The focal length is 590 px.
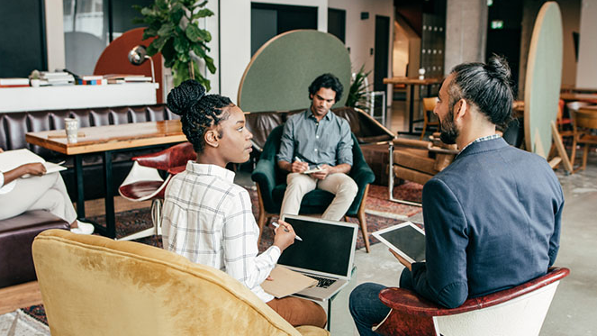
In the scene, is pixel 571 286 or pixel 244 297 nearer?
pixel 244 297

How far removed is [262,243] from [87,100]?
271 centimetres

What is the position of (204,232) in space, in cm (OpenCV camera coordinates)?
(-29, 20, 183)

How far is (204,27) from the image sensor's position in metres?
6.46

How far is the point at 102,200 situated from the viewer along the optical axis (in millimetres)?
5656

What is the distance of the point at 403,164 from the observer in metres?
5.85

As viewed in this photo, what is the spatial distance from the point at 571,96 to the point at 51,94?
8425 millimetres

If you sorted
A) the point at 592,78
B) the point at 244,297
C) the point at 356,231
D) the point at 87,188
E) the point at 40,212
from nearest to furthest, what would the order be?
the point at 244,297, the point at 356,231, the point at 40,212, the point at 87,188, the point at 592,78

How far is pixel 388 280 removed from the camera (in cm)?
380

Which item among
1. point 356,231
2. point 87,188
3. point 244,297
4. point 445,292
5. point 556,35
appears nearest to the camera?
point 244,297

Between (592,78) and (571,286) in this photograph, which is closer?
(571,286)

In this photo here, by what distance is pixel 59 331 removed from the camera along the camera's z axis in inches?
59.9

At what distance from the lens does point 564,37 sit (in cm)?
1547

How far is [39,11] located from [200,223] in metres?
7.73

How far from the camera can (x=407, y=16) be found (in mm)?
17218

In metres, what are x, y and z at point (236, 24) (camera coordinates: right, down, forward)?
(-0.90, -2.08, 8.57)

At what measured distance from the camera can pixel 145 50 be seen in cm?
612

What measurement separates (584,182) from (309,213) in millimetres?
4232

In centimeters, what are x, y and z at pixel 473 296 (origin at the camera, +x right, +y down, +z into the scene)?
(52, 38, 178)

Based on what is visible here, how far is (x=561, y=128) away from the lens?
868 centimetres

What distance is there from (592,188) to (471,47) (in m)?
4.33

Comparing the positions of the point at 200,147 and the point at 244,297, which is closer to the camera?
the point at 244,297

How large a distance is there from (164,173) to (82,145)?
1.07 meters
